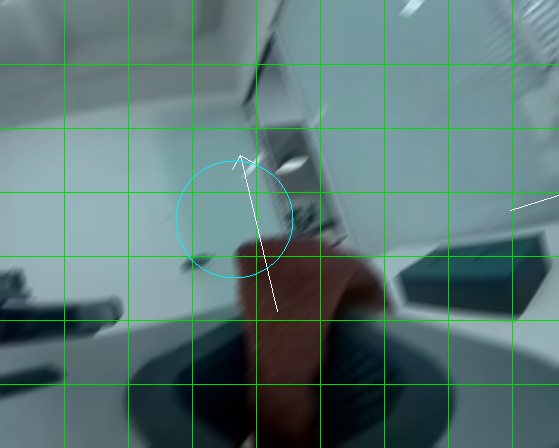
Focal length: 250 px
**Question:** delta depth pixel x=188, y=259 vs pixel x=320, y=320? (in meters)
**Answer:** ~1.92 meters

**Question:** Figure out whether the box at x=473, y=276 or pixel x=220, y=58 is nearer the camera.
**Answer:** The box at x=473, y=276

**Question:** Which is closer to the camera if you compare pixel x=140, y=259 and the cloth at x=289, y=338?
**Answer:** The cloth at x=289, y=338

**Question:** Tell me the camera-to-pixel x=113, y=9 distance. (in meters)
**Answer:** ~1.78 meters

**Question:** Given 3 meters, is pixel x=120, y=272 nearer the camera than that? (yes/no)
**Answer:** Yes

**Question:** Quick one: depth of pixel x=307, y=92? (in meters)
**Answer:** ~1.32 meters

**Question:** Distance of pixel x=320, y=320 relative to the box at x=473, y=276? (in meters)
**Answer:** ~0.38 meters

